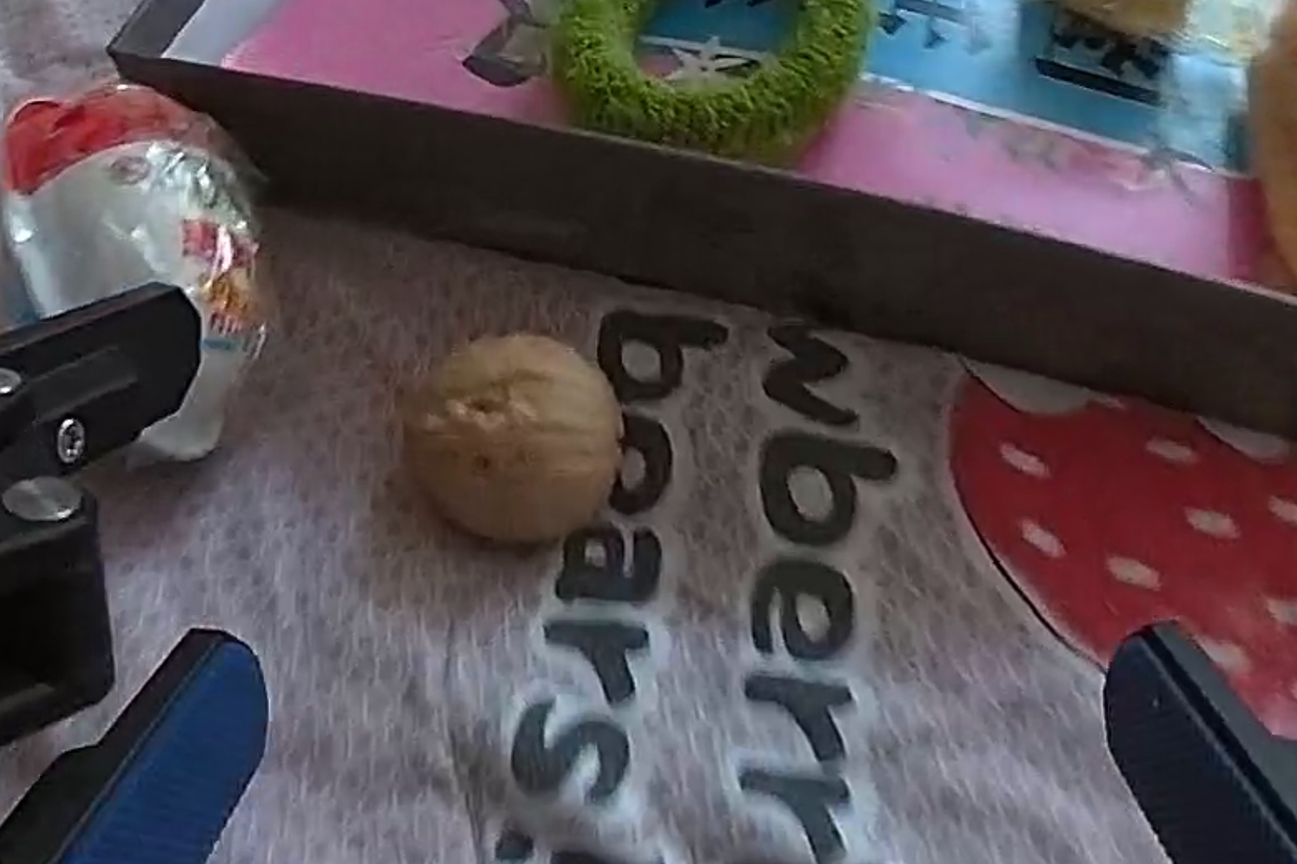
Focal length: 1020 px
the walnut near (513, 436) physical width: 0.035 metres.
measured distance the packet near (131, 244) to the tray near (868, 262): 0.118 metres.
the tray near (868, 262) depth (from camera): 0.166 metres.
